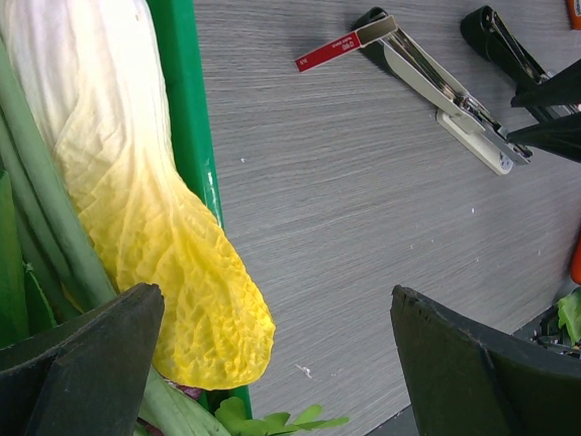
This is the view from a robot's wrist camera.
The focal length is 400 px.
To line the gripper up with the green tray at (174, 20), it needs to move 51 millimeters left.
For alignment with the red label at (349, 42), the direction of travel is right.
Projected onto the approach axis, the distance from the fingertips to the red label at (349, 42) comes to 190 millimeters.
Relative to the camera, the green tray sits at a depth of 199 millimeters.
